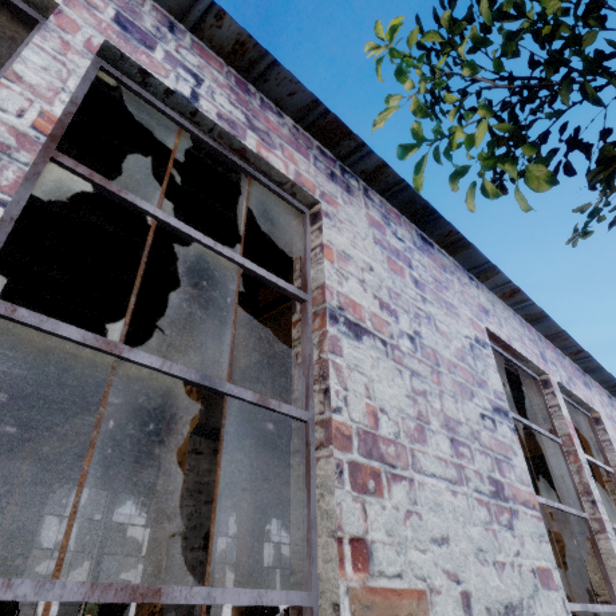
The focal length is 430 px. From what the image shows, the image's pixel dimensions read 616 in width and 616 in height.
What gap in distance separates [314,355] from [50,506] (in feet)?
75.6

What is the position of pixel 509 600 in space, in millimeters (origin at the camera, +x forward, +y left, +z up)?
(2957, -1232, -1787)

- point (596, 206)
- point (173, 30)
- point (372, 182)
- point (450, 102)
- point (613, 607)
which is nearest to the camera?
point (450, 102)

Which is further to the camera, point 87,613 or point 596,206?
point 87,613

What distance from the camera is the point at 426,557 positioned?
2492mm

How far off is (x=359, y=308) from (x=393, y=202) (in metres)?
1.65

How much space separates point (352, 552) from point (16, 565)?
9121mm

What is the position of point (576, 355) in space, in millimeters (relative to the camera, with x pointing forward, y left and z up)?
(7075, -4129, -686)

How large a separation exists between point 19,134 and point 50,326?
2.53 ft

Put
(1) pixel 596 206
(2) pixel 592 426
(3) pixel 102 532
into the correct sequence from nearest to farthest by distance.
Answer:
(1) pixel 596 206 < (2) pixel 592 426 < (3) pixel 102 532

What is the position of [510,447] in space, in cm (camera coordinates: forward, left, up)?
(396, -172, -117)

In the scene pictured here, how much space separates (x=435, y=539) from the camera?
262cm

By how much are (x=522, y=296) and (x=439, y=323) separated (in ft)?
7.63

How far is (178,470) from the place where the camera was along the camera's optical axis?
4971 mm

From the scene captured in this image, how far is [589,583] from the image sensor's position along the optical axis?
485 inches

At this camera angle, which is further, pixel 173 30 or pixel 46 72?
pixel 173 30

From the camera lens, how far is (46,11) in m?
1.97

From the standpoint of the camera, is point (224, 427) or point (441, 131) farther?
point (224, 427)

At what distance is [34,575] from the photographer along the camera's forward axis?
18915 millimetres

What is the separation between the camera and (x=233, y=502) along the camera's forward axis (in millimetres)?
13325

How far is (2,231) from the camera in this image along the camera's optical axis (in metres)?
1.50

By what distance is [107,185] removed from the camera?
76.0 inches

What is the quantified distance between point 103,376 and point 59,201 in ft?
13.8
